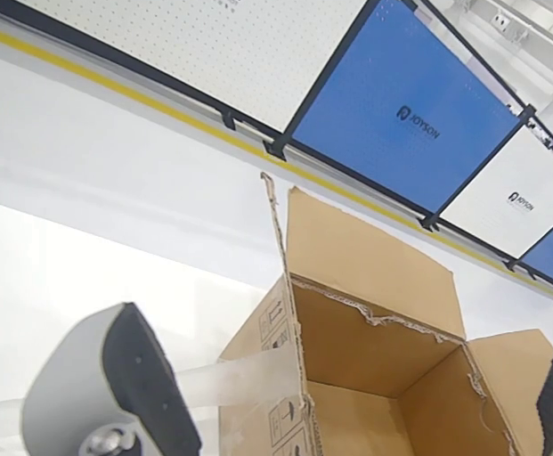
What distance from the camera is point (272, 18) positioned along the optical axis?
2322mm

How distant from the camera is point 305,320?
0.488 m

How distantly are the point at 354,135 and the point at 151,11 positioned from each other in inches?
49.91

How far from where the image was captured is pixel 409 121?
2808 millimetres

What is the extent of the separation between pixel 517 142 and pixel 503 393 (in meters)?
3.041

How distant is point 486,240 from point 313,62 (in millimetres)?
2220

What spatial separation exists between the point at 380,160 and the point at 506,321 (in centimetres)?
149.6

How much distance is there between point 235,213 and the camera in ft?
6.691

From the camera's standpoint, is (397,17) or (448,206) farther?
(448,206)

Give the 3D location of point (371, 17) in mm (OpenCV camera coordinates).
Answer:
(498, -1087, 2379)

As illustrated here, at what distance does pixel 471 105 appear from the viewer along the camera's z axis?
2.790 m

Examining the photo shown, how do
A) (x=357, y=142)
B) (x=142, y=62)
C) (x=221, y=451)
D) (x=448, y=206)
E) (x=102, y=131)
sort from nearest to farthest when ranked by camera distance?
(x=221, y=451), (x=102, y=131), (x=142, y=62), (x=357, y=142), (x=448, y=206)

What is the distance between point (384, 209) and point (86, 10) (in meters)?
2.003

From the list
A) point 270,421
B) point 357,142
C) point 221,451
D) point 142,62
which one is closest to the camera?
point 270,421

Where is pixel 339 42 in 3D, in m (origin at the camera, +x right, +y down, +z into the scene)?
(0.340, -0.974, 2.438)

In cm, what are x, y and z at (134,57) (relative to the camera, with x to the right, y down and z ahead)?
(-67.0, -80.5, 235.5)

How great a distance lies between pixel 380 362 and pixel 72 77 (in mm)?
2076

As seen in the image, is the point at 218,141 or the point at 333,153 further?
the point at 333,153

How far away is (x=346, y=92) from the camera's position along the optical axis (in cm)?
262.8

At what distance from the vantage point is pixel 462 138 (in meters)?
2.943

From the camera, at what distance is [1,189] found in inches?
57.01

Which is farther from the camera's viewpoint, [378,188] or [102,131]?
[378,188]

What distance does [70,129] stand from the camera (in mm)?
1869
